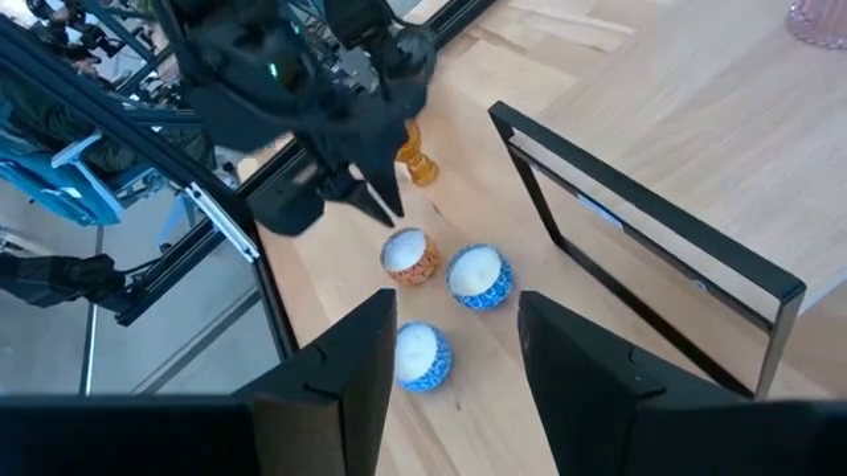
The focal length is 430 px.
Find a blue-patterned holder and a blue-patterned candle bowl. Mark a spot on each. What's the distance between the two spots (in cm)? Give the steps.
Blue-patterned holder: at (483, 302), depth ≈ 40.0 cm
Blue-patterned candle bowl: at (425, 355), depth ≈ 38.9 cm
Difference across the image ≈ 7.1 cm
Depth difference = 40.0 − 38.9 = 1.1 cm
Straight-line distance = √(difference across the image² + depth difference²) = √(7.1² + 1.1²) = 7.2 cm
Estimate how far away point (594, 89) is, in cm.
30.5
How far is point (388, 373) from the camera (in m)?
0.096
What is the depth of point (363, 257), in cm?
54.6
